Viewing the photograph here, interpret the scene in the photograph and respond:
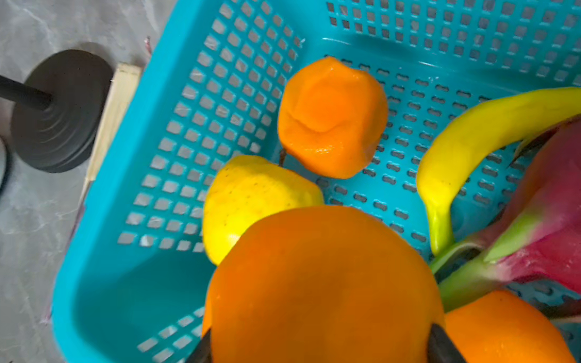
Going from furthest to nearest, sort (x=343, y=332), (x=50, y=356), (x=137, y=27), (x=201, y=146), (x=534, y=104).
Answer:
(x=137, y=27) → (x=50, y=356) → (x=201, y=146) → (x=534, y=104) → (x=343, y=332)

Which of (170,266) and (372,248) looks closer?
(372,248)

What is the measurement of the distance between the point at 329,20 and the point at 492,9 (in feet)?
0.390

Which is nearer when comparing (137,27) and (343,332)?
(343,332)

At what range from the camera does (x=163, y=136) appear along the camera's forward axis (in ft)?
0.696

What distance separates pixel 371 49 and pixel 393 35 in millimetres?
24

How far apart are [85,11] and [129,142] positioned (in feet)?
0.910

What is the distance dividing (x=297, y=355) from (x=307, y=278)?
15 mm

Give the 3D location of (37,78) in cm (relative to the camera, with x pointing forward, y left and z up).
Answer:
(37.0, 24.6, 9.7)

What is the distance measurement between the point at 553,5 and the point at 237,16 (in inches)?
7.19

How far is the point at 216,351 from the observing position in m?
0.088

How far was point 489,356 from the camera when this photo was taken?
0.536ft

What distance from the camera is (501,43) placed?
20.5cm

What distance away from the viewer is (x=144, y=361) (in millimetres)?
188

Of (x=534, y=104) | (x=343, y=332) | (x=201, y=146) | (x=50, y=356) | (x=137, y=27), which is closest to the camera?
(x=343, y=332)

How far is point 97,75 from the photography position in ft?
1.142

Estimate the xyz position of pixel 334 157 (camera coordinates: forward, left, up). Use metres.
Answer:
(0.217, -0.028, 0.014)

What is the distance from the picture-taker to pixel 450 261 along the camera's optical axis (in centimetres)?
20.7

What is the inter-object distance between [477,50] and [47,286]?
15.50 inches

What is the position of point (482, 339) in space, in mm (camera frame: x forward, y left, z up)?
(166, -90, -68)

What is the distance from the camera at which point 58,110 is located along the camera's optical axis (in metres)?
0.352

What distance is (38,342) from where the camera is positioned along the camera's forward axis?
340mm

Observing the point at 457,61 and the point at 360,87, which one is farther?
the point at 457,61
